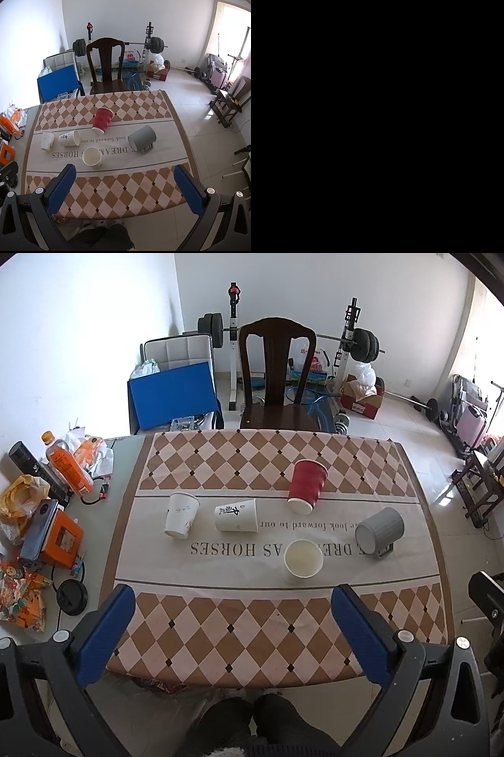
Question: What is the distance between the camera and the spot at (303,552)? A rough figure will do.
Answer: 0.46 m.

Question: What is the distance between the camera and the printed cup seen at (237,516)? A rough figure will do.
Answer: 0.50 m.

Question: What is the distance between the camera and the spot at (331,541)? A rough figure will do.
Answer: 0.54 m.

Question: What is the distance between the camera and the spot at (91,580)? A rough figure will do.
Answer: 0.46 m.

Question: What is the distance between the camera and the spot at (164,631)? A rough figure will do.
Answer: 0.41 m.

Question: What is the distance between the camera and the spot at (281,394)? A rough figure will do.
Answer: 1.31 m.

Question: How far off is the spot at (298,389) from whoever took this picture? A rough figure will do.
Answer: 1.31 m.

